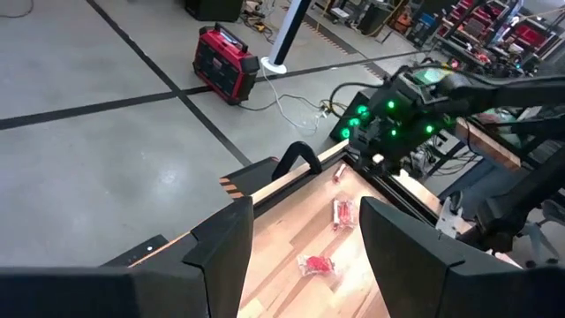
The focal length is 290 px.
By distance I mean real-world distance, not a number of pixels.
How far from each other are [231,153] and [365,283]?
1479 millimetres

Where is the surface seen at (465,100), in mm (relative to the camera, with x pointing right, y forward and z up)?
(289, 451, 97)

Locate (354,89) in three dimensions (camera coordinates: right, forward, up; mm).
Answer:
(860, 3500, 879)

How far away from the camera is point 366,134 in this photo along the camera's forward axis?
1.828ft

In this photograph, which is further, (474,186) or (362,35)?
(362,35)

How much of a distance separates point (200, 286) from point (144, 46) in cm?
271.8

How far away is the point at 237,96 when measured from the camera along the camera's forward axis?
7.065 feet

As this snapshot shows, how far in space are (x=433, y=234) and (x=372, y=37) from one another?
6206 mm

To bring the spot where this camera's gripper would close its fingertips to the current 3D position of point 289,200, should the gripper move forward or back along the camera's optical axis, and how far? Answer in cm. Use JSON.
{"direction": "forward", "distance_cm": 47.6}

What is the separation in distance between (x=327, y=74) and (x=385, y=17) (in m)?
2.584

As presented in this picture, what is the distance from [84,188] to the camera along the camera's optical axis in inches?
52.51

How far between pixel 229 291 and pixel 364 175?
2.332ft

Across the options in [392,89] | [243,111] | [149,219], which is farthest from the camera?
[243,111]

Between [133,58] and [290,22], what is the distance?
1.383 metres

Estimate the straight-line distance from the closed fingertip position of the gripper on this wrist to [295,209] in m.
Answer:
0.472

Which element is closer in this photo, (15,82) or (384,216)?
(384,216)

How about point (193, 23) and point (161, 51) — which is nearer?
point (161, 51)

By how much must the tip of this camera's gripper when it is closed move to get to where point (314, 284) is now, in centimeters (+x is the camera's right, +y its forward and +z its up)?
(4.1, 36.6, -18.7)

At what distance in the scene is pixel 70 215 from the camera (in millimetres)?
1229

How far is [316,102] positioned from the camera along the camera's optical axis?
287.6 centimetres

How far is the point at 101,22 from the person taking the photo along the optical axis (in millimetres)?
2318

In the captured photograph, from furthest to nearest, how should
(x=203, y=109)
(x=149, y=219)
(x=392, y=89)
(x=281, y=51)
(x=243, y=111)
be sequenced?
(x=281, y=51)
(x=243, y=111)
(x=203, y=109)
(x=149, y=219)
(x=392, y=89)

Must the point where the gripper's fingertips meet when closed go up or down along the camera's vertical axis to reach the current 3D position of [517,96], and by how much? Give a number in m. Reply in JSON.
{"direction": "up", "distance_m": 0.121}

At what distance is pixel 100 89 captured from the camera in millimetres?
1808

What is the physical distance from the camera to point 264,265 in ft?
1.518

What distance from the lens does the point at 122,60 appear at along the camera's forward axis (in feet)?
6.877

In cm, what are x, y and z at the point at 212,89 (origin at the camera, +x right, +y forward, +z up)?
(-57.6, 228.9, 57.5)
